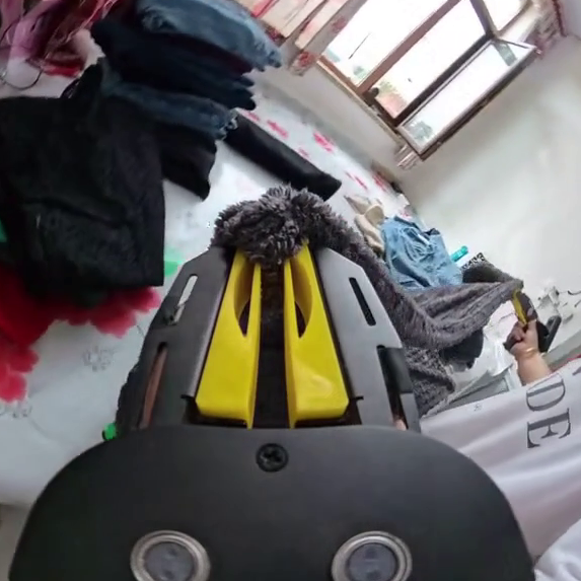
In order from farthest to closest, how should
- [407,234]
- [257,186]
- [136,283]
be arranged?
[407,234] > [257,186] > [136,283]

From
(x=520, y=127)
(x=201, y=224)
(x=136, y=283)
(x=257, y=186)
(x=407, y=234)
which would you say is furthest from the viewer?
(x=520, y=127)

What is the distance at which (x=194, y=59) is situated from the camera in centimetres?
37.5

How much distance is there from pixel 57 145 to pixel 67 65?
49.2 cm

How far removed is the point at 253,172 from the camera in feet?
2.596

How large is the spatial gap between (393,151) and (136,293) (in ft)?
7.701

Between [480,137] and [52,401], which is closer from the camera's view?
[52,401]

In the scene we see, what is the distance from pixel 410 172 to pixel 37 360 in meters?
2.755

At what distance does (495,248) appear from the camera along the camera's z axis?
1.863 meters

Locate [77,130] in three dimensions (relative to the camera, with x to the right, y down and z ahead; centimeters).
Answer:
(-26.9, -18.9, 25.7)

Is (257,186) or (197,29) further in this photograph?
(257,186)

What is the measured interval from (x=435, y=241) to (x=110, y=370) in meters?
1.364

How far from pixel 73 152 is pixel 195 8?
316mm

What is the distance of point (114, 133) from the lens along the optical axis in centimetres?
31.4

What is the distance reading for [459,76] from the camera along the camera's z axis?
5.654ft

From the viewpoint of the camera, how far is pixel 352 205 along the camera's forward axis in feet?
4.010

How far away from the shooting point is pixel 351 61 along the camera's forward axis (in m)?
1.599

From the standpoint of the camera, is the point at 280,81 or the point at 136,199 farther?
the point at 280,81

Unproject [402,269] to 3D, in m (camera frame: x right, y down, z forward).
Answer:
(0.421, -0.071, 1.036)

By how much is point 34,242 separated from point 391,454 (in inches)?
11.67

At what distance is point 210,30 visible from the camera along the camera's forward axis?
0.342m

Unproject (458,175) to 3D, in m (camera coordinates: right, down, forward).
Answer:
(1.446, -0.905, 2.045)

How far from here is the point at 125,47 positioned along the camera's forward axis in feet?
0.947
